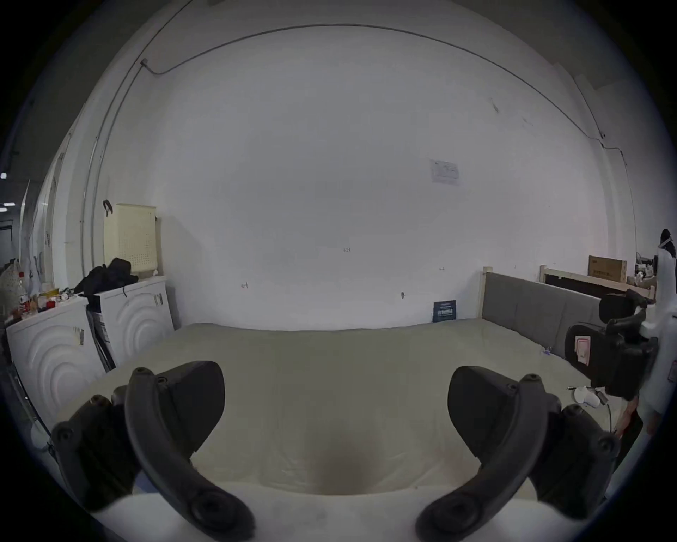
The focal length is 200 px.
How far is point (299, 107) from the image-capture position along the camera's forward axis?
3.297 ft

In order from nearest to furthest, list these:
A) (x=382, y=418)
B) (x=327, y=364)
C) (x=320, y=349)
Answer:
1. (x=382, y=418)
2. (x=327, y=364)
3. (x=320, y=349)

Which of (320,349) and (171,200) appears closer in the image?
(320,349)

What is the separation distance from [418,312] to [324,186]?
0.96 meters

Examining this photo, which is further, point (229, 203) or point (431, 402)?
point (229, 203)

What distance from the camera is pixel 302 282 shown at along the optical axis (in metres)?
1.15

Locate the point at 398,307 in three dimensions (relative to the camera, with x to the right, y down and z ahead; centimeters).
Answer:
(36.9, 22.1, 119.0)

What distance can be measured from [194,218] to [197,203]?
103mm

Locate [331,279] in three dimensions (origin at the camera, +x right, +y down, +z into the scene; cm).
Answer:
(-4.2, 4.4, 115.8)

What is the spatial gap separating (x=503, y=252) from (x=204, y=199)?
7.031ft

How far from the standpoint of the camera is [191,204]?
1.08m

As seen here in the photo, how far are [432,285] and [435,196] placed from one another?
570mm

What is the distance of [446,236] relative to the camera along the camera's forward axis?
1.14m

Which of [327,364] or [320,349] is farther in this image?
[320,349]

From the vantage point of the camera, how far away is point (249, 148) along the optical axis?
3.400ft

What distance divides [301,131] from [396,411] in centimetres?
145.2

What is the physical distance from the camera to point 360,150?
106.7cm

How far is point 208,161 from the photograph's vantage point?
1.04 metres

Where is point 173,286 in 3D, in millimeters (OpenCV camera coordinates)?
(-1222, 108, 1146)

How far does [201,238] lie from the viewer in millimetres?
1110

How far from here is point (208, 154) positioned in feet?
3.37

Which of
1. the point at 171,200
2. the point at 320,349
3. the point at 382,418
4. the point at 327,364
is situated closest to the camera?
the point at 382,418

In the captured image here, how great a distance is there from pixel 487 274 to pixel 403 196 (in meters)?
0.75
